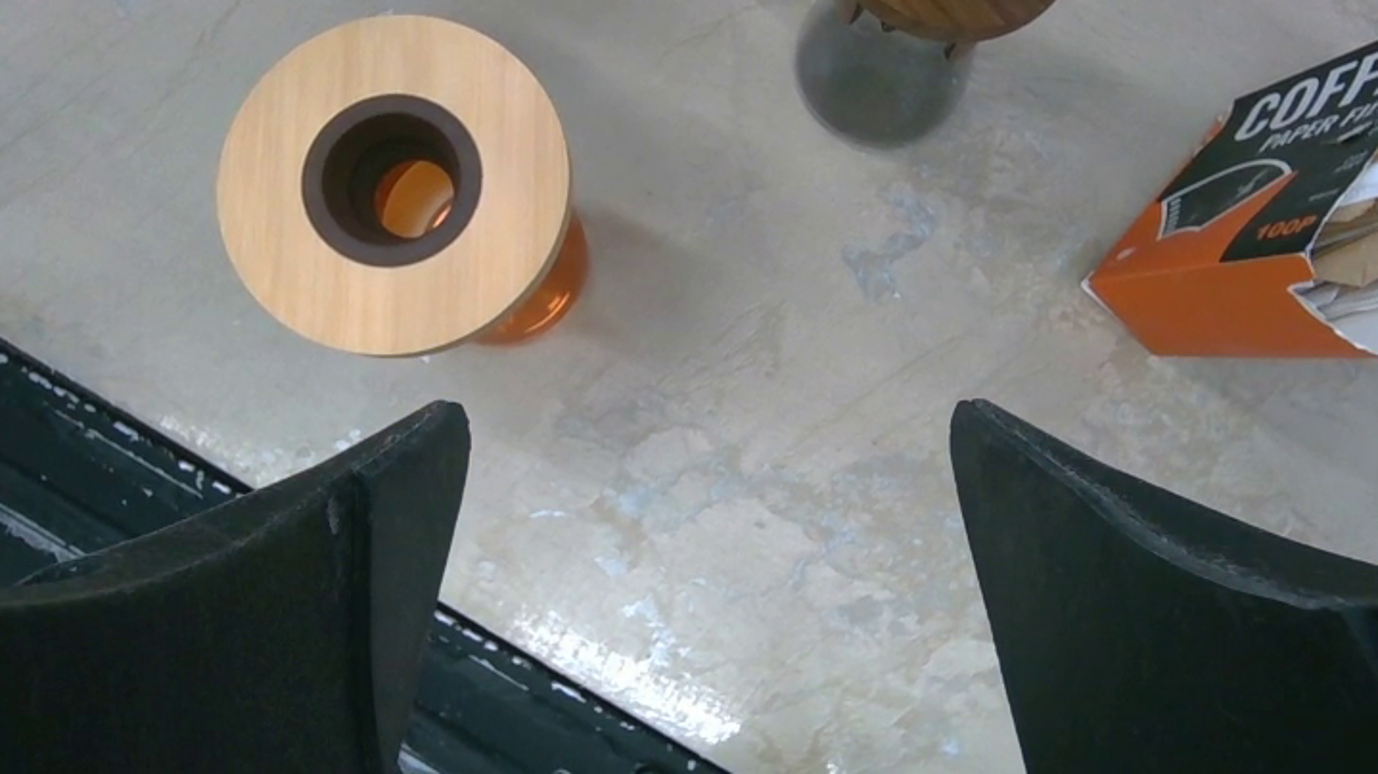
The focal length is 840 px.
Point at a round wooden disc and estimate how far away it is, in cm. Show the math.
Location: (411, 307)
Edges: (219, 201), (568, 169)
Apparent size = sqrt((568 - 219)**2 + (201 - 169)**2) = 350 px
True size ~ 11.8 cm
Distance from the camera = focal length * true size / apparent size = 840 * 11.8 / 350 = 28.3 cm
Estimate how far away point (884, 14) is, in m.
0.30
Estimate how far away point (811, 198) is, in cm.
43.0
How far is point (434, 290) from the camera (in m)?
0.28
